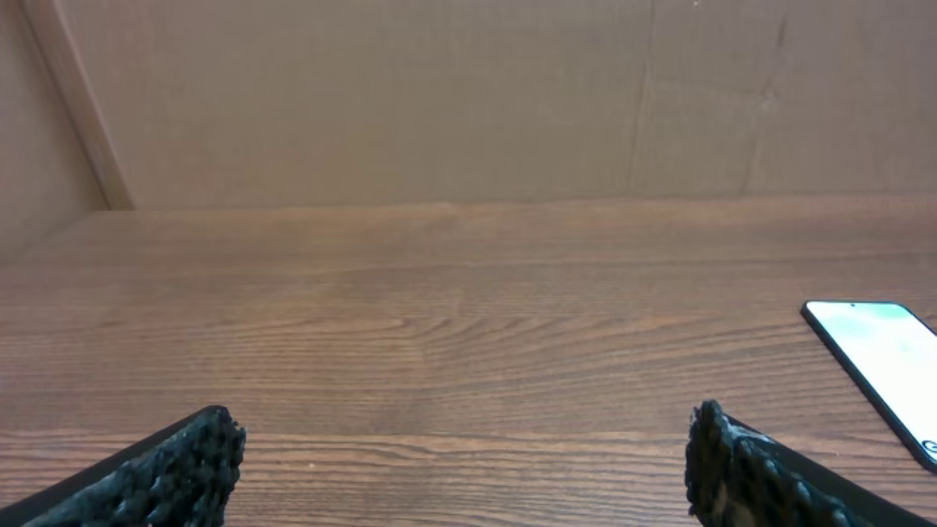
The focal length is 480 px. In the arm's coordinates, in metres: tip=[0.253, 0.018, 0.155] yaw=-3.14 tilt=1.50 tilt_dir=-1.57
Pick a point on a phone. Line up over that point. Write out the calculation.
Phone: pixel (880, 341)
Going straight down, the gripper lands: below the image
Gap right in the image ≈ 0.296 m
Gap up in the image ≈ 0.205 m
Image right, in the arm's axes = (cos(yaw), sin(yaw)) = (cos(-3.14), sin(-3.14)) = (-1.000, -0.002)
Image up, in the arm's axes = (-sin(yaw), cos(yaw)) = (0.002, -1.000)
Move = gap right × image right + gap up × image up = 0.296 × (-1.000, -0.002) + 0.205 × (0.002, -1.000) = (-0.296, -0.206) m
New position = tip + move = (0.253, 0.018) + (-0.296, -0.206) = (-0.043, -0.188) m
Distance to move = √((-0.296)² + (-0.206)²) = 0.361 m
Lined up already (within 0.02 m)? 0.361 ≥ 0.02, so no
